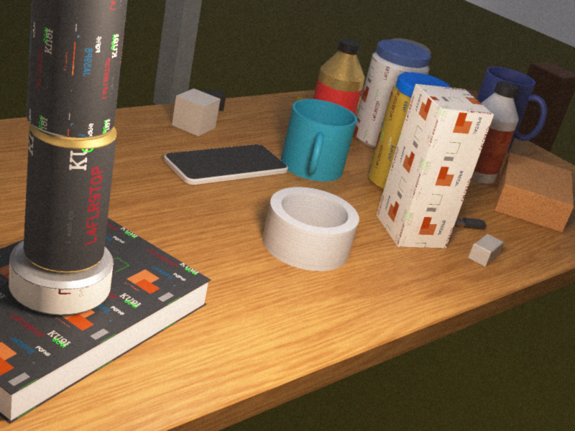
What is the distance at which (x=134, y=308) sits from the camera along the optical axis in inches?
26.87

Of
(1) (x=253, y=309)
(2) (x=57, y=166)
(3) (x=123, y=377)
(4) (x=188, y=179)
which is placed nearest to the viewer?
(2) (x=57, y=166)

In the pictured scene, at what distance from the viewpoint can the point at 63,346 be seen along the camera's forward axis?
623 mm

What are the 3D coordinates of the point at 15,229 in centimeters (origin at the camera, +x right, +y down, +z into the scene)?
(-27.8, 1.4, 80.2)

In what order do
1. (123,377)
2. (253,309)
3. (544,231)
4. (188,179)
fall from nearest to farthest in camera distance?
(123,377) < (253,309) < (188,179) < (544,231)

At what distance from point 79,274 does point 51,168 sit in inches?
3.98

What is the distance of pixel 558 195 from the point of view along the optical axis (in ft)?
3.476

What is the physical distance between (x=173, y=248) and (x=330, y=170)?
292 mm

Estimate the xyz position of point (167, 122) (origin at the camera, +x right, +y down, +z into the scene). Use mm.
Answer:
(-169, -131, 1107)

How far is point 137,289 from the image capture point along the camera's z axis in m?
0.708

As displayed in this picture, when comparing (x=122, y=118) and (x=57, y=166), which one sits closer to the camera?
(x=57, y=166)

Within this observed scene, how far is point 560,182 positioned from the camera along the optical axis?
3.612ft

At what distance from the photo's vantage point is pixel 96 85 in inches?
22.44

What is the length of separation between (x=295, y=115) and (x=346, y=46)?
14.2cm

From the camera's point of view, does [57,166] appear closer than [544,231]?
Yes

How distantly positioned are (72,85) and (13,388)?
0.737ft

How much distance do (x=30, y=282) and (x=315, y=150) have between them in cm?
44.7

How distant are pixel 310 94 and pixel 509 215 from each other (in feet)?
1.379

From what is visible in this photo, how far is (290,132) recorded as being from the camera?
1039 millimetres

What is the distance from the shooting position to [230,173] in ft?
3.254

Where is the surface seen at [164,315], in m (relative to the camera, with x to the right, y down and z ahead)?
(-0.111, 0.090, 0.704)

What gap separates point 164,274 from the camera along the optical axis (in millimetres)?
736
